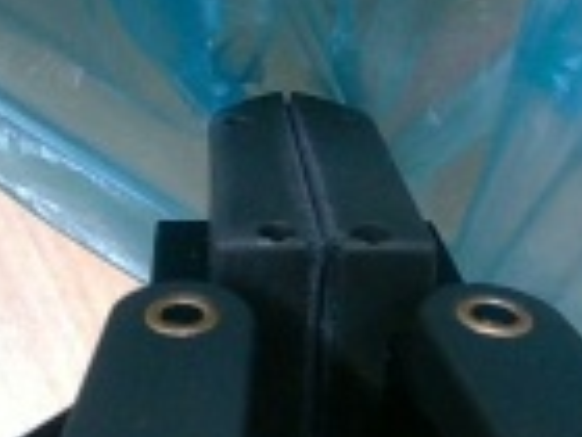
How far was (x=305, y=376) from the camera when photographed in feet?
0.275

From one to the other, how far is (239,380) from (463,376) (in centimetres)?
1.6

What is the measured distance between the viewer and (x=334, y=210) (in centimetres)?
8.5

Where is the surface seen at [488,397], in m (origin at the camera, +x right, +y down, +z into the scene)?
(0.013, 0.012, 0.066)

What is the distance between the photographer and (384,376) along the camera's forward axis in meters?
0.084

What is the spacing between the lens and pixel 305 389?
3.31 inches

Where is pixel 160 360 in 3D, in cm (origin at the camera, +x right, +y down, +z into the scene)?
(-1.0, 1.1, 6.9)

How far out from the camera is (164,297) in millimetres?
76

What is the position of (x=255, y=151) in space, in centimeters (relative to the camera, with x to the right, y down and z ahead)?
(-0.4, -0.7, 9.7)

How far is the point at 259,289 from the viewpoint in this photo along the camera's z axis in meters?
0.081

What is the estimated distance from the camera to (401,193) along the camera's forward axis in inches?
3.51

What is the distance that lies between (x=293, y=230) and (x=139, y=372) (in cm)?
2.2

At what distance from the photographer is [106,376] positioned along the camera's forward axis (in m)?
0.066

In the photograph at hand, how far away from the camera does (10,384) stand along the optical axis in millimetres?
262
